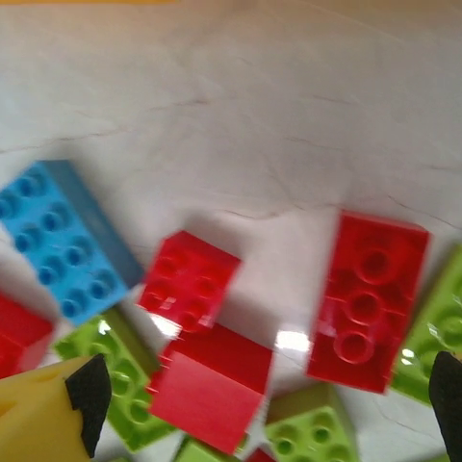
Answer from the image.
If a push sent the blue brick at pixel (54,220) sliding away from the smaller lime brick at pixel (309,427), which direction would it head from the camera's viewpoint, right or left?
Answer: left
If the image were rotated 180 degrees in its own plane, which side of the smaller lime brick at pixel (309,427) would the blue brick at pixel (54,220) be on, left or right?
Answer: right
